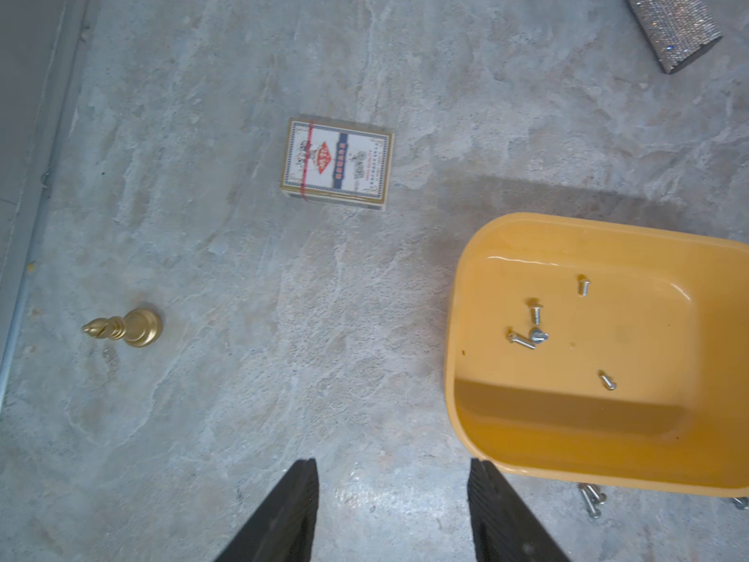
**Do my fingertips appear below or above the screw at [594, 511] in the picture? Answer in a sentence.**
In the picture, the fingertips are above the screw at [594, 511].

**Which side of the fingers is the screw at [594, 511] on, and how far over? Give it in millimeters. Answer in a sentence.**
The TCP must translate sideways to align with the screw at [594, 511], by 162 mm to the right.

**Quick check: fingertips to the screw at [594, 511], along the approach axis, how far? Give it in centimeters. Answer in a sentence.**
The screw at [594, 511] lies ahead of the gripper tips, along the gripper axis, by 9.4 cm.

